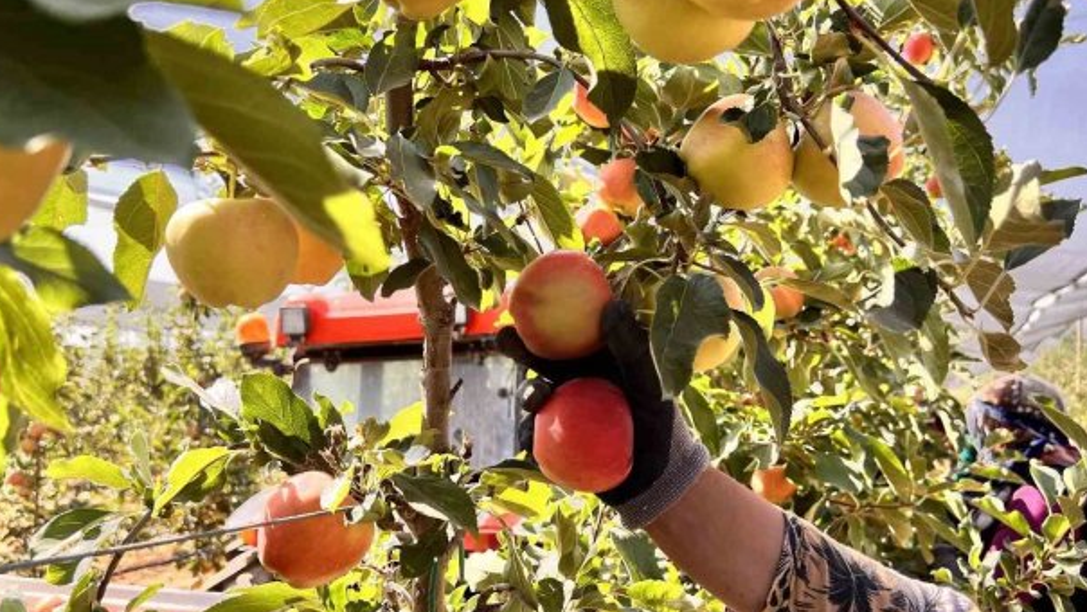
**From the camera, how far is the small unripe apple located at (x=233, y=251)? A rough figure will do.**
86 centimeters

**the red apple located at (x=585, y=436) how wide
A rough figure will do.**
7 centimeters

**Can you estimate how wide the black glove actually is? A rough figure will do.**
10 centimeters

**Not the pixel distance, the real one: how far is the small unripe apple located at (x=233, y=251) from the black glove located at (x=648, y=414)? A rough figure will do.**
31 centimeters

